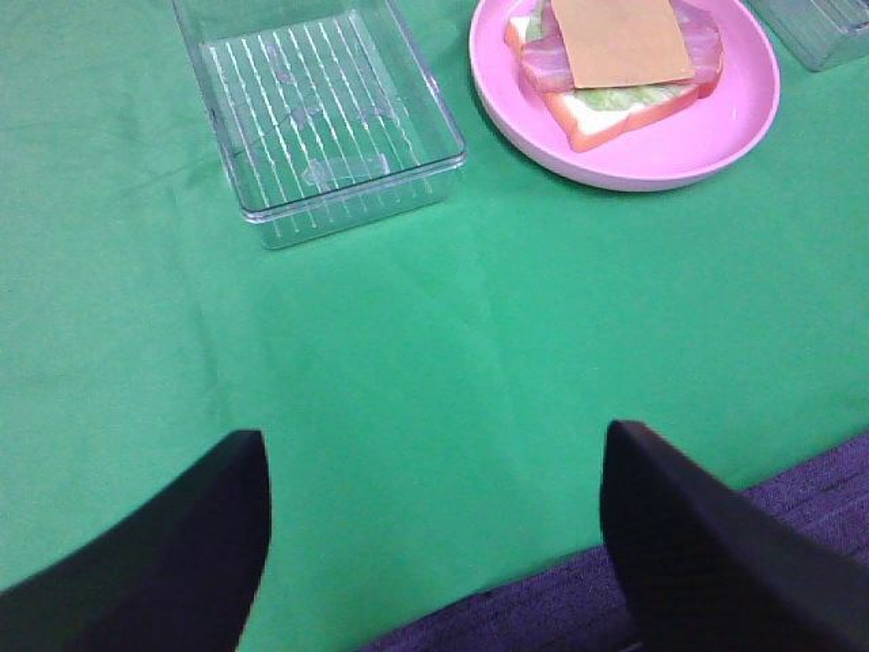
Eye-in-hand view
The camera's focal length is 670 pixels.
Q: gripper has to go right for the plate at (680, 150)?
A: Yep.
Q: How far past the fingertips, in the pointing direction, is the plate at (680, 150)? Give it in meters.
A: Approx. 0.357m.
